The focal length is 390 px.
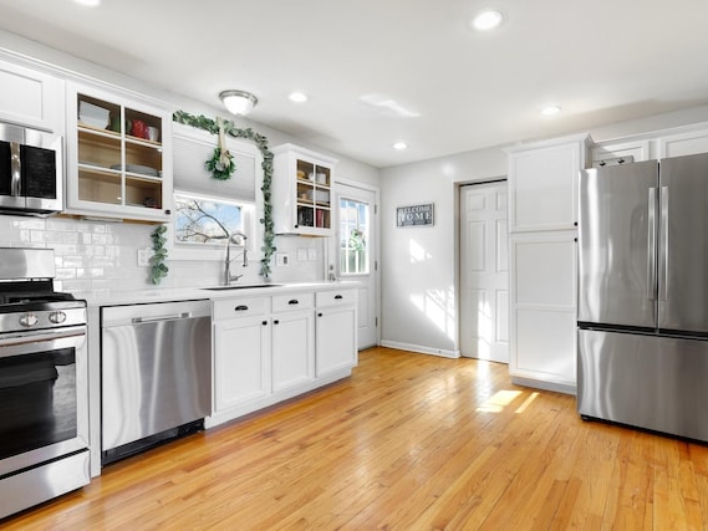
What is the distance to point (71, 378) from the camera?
203 cm

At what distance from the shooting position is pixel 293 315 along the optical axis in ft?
10.8

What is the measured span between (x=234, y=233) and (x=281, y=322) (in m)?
0.99

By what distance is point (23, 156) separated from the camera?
7.14 feet

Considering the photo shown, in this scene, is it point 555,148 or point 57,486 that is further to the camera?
point 555,148

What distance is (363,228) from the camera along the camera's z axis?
210 inches

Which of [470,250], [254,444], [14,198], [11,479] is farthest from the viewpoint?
[470,250]

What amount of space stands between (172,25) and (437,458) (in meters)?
2.99

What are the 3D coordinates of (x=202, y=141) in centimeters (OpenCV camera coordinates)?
(-126, -103, 330)

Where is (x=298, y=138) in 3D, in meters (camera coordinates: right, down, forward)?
(-0.61, -1.38, 4.30)

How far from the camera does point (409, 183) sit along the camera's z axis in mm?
5286

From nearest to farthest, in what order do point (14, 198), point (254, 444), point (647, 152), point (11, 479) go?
point (11, 479) → point (14, 198) → point (254, 444) → point (647, 152)

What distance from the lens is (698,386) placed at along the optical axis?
2507 millimetres

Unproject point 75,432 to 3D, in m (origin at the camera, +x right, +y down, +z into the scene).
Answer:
(-1.43, 0.85, 2.05)

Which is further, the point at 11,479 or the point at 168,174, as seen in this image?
the point at 168,174

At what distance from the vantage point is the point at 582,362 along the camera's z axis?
9.70 ft

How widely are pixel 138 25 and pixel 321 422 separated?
2.80 meters

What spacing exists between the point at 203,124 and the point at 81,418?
2.31 metres

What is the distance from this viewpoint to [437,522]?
1.78 meters

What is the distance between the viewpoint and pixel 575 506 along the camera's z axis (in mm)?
1876

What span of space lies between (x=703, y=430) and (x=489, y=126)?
2.97 metres

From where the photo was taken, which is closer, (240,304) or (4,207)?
(4,207)

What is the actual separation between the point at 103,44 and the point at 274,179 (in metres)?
1.66
